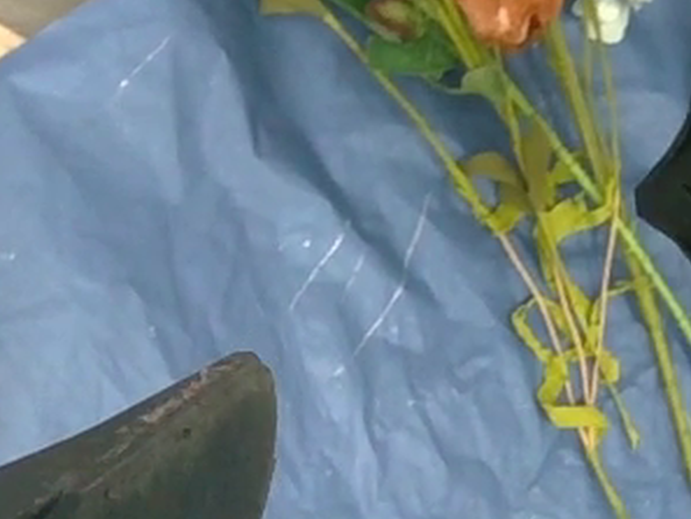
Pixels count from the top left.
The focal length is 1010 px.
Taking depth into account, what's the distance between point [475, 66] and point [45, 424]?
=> The segment joining point [475, 66] and point [45, 424] has a length of 8.7 inches.
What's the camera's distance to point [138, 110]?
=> Relative to the camera, point [138, 110] sits at a depth of 16.2 inches.
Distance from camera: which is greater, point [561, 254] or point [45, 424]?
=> Comparing how far point [561, 254] and point [45, 424] are from the camera, the farther is point [561, 254].
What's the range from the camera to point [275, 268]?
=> The camera depth at point [275, 268] is 16.8 inches.
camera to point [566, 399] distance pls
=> The range from the camera to point [566, 399] is 18.0 inches.
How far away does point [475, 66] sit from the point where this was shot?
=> The distance between the lens and point [475, 66] is 17.4 inches.
